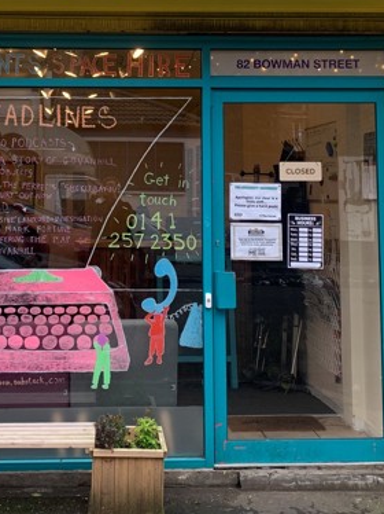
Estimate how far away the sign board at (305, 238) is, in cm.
457.8
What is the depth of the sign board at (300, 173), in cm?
460.2
